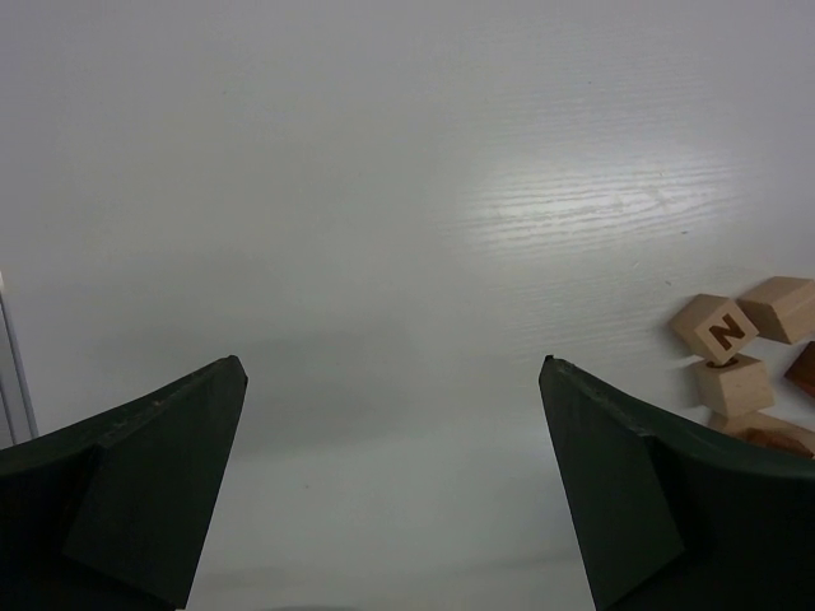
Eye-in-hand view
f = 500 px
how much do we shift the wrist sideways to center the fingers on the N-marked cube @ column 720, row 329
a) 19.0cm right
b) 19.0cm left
a
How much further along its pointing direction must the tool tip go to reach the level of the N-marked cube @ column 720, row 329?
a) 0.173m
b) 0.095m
b
